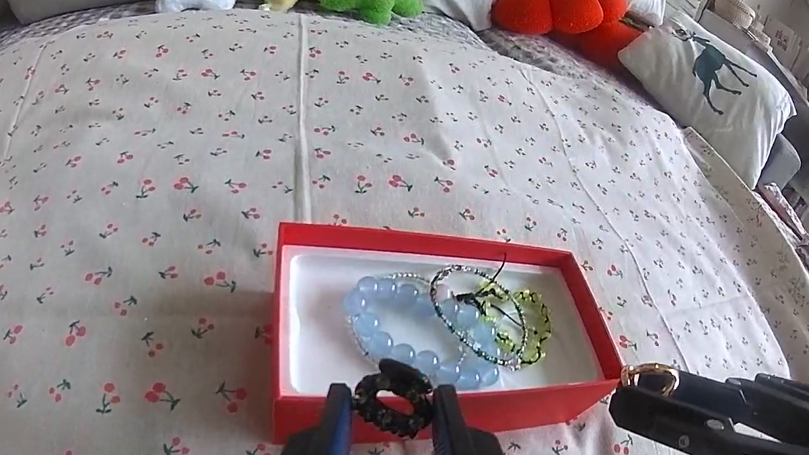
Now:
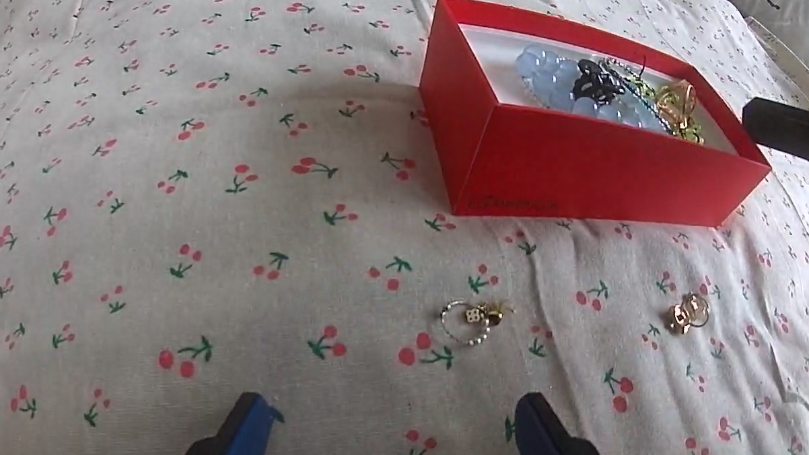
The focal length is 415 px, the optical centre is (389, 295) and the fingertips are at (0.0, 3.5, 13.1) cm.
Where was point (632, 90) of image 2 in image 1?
[478, 304]
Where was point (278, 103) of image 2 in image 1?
[143, 317]
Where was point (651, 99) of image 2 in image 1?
[505, 304]
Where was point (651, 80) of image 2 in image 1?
[511, 278]
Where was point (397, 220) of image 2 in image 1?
[221, 452]
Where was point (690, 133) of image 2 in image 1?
[529, 353]
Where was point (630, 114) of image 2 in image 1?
[455, 350]
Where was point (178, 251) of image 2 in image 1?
[64, 454]
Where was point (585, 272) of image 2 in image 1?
out of view
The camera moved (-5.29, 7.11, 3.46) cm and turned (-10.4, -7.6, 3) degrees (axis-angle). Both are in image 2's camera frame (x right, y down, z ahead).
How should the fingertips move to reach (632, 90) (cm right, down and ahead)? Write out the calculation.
Match in image 1: (478, 304)
Lens distortion: too large to triangulate
Depth: about 16.0 cm
Right of the camera: about 12.0 cm
Down from the camera: about -10.1 cm
Offset = (right, down, depth) - fingertips = (12.0, -10.1, 16.0) - (0.0, 3.5, 13.1) = (12.0, -13.6, 2.9) cm
Would the fingertips close on that exact spot? no
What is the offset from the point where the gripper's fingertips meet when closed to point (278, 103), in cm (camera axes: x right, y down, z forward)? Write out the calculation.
Match in image 1: (143, 317)
Lens distortion: too large to triangulate
Depth: about 17.7 cm
Right of the camera: about -5.3 cm
Down from the camera: about -9.1 cm
Offset = (right, down, depth) - fingertips = (-5.3, -9.1, 17.7) - (0.0, 3.5, 13.1) = (-5.3, -12.6, 4.6) cm
Would the fingertips close on that exact spot? no
